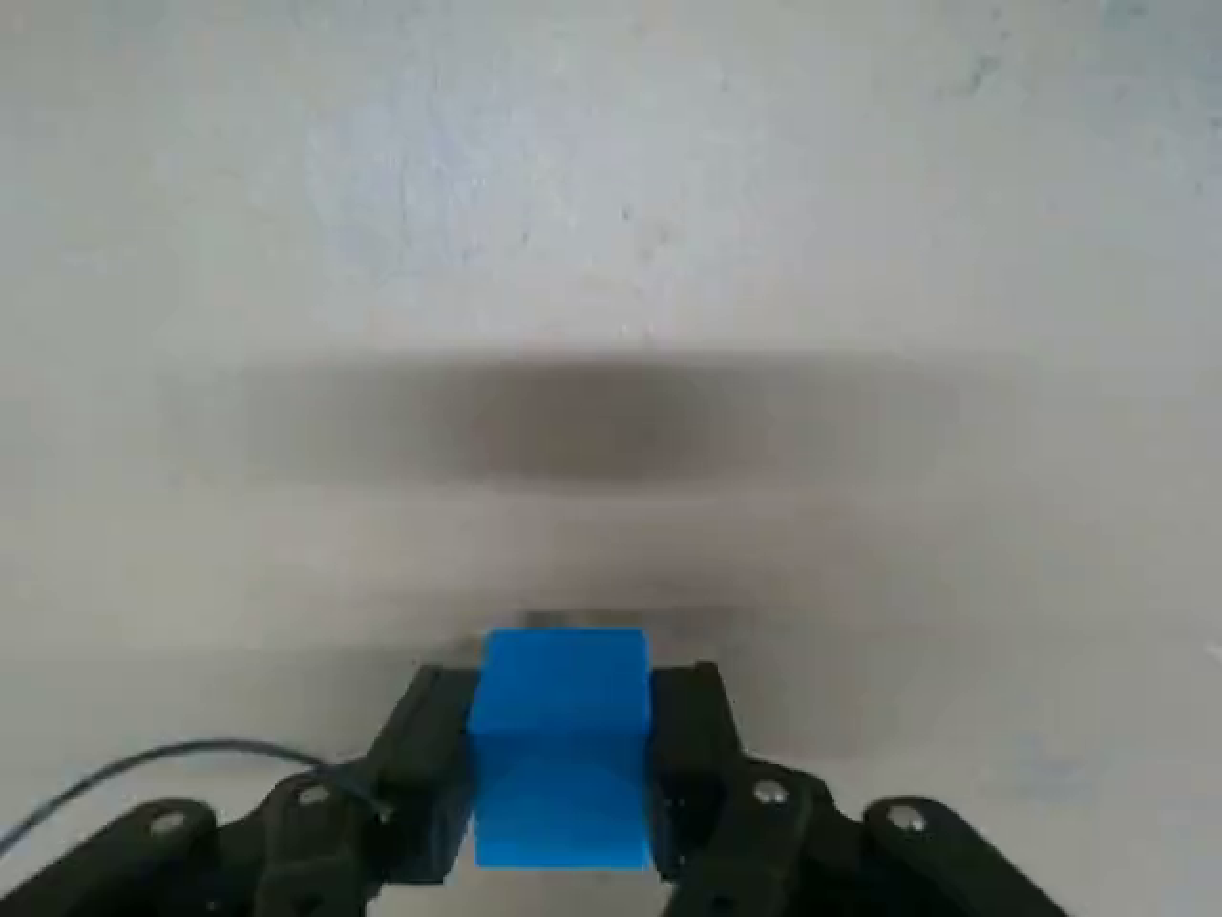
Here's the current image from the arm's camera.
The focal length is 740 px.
Prompt: Tell me how wide the blue magnetic block is.
Options: 255 mm | 29 mm | 124 mm | 60 mm
Response: 29 mm

Prompt: How far away from the viewer does the blue magnetic block sit?
Options: 124 mm | 22 mm | 39 mm | 69 mm
Response: 124 mm

Prompt: How long does the blue magnetic block measure from end to end?
Options: 43 mm | 81 mm | 22 mm
Response: 43 mm

